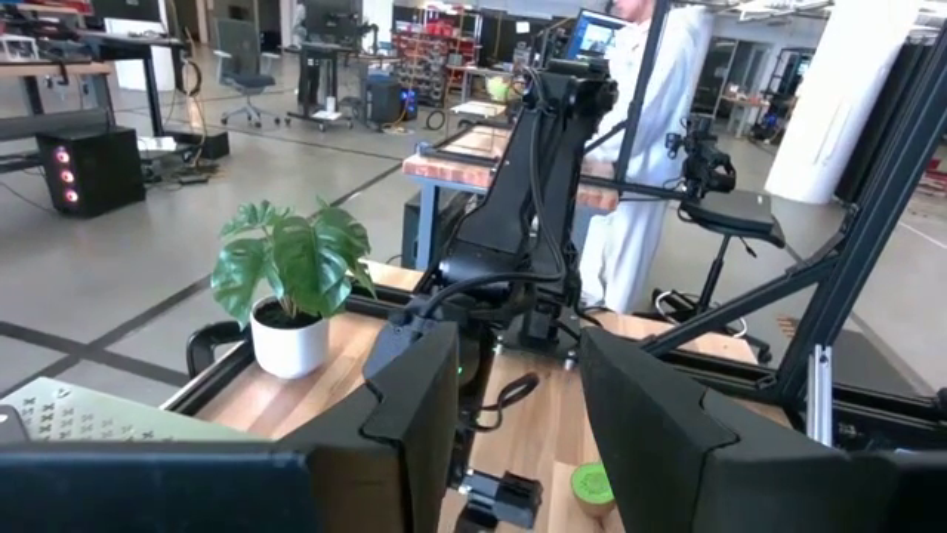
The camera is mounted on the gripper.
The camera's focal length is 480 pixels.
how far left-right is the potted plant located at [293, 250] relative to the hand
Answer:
Close to 0.204 metres left.
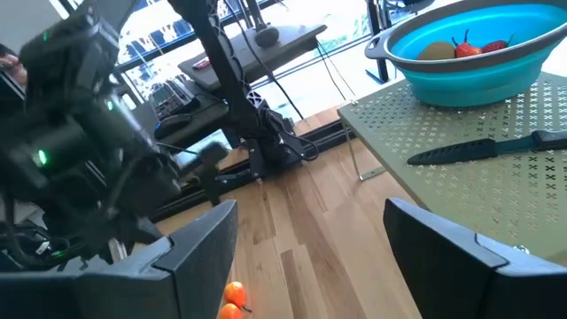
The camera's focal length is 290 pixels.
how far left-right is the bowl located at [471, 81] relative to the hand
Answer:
Close to 0.180 metres right.
